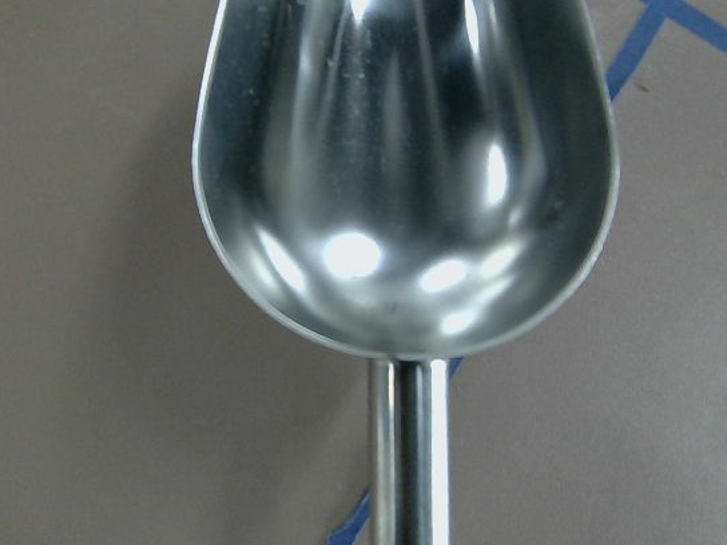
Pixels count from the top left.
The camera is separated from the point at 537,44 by 0.156 m.
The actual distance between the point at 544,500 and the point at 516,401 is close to 0.040 m.
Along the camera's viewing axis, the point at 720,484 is 0.251 m out.
